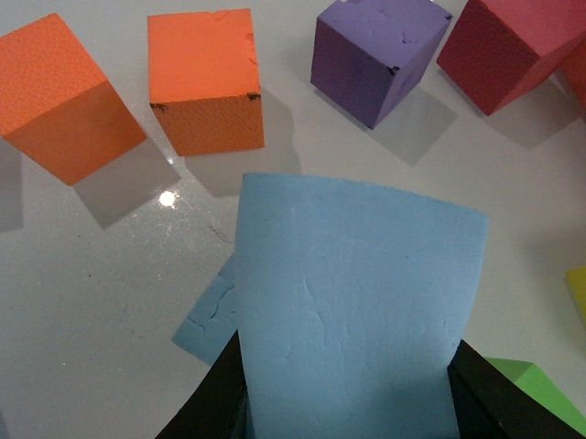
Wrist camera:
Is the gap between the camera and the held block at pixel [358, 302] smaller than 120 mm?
yep
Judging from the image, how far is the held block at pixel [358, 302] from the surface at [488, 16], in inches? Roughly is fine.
9
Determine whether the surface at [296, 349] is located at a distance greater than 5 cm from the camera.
yep
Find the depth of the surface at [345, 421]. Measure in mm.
71
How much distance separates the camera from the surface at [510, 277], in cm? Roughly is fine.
23
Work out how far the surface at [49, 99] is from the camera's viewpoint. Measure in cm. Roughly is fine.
19
